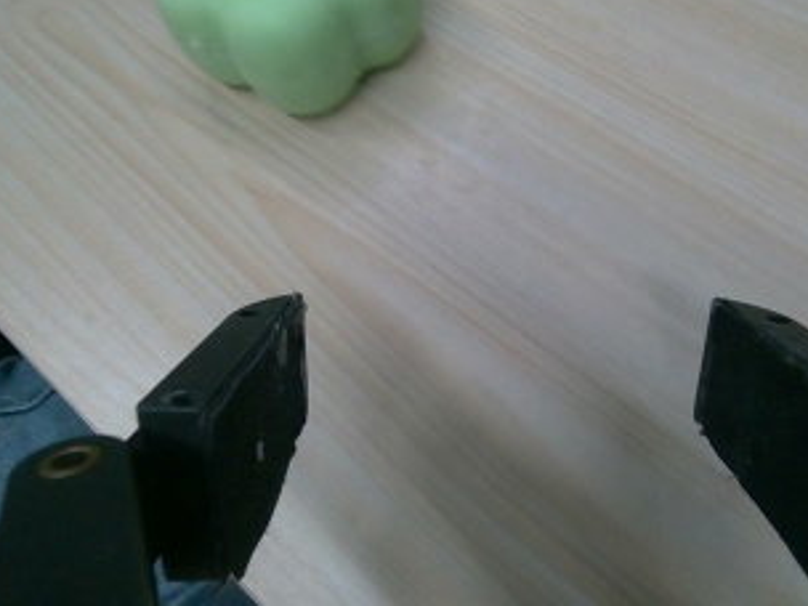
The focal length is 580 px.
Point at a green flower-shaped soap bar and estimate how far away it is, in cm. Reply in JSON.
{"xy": [283, 30], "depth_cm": 12.9}
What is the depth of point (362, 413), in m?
0.131
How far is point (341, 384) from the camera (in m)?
0.134
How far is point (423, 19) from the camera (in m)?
0.167
